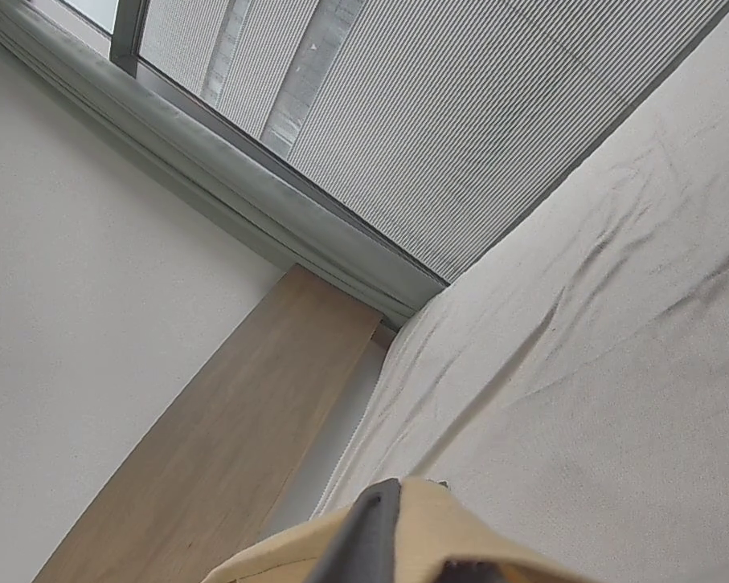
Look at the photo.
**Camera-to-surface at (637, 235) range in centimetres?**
52.3 cm.

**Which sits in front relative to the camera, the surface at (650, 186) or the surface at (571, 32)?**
The surface at (650, 186).

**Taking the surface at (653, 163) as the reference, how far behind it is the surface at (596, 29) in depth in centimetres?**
26.4 cm.

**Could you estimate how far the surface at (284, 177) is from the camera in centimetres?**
150.0 cm.

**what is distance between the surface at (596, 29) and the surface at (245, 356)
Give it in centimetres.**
136.7 cm.

